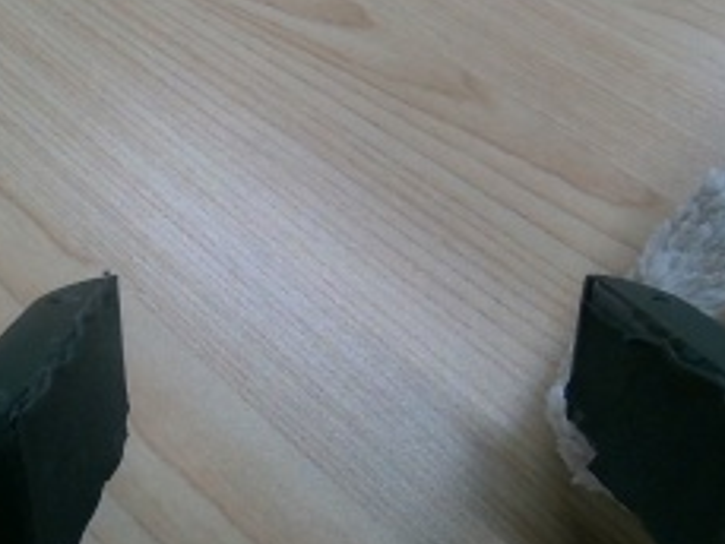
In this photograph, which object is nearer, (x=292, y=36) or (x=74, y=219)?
(x=74, y=219)

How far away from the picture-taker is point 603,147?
0.544 feet

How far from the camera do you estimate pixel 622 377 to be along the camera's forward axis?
0.287 feet

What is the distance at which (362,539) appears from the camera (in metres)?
0.127

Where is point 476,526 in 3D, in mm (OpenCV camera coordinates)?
(21, 47, 129)

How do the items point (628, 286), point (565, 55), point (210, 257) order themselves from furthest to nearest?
point (565, 55), point (210, 257), point (628, 286)

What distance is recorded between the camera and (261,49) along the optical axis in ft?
0.578

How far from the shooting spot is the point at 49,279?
5.76 inches

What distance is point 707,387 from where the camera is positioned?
74mm

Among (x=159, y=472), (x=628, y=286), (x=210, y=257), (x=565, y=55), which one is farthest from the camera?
(x=565, y=55)

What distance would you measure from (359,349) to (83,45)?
0.110 meters

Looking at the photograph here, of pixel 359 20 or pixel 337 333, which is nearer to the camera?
pixel 337 333

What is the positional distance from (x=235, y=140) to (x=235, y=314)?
0.045 meters

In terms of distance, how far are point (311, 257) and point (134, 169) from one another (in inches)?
1.92

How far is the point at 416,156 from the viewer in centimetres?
16.3

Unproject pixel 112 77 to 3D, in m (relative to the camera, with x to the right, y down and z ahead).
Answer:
(-0.064, -0.050, 0.171)

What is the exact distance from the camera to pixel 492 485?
0.132 metres

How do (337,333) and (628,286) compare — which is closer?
(628,286)

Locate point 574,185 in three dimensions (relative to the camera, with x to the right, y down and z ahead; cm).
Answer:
(4.7, -2.0, 16.1)

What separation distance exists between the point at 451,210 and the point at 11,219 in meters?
0.101

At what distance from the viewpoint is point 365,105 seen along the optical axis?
0.169 metres

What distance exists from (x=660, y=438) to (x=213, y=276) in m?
0.096
